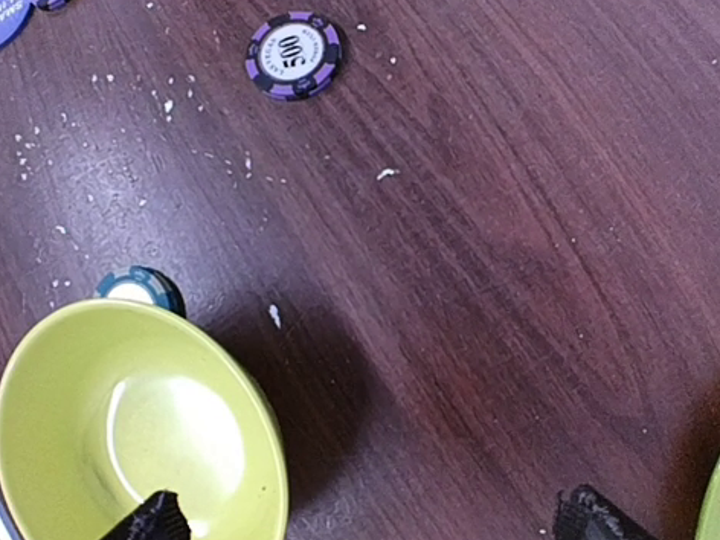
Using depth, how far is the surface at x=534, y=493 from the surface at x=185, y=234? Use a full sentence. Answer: The surface at x=534, y=493 and the surface at x=185, y=234 sit about 17.1 centimetres from each other.
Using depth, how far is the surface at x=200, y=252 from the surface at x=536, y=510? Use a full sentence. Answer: The surface at x=200, y=252 and the surface at x=536, y=510 sit about 16.6 centimetres from each other.
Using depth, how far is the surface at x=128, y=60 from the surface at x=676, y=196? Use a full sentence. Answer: The surface at x=128, y=60 and the surface at x=676, y=196 sit about 25.1 centimetres from each other.
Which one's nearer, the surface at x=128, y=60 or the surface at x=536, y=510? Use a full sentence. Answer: Between the surface at x=536, y=510 and the surface at x=128, y=60, the nearer to the camera turns out to be the surface at x=536, y=510.
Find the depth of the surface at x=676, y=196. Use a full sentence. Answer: The distance between the lens and the surface at x=676, y=196 is 18.1 centimetres.
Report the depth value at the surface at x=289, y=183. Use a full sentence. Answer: In this image, the depth of the surface at x=289, y=183 is roughly 19.9 centimetres.
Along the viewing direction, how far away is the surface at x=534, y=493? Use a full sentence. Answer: The depth at the surface at x=534, y=493 is 17.7 centimetres.
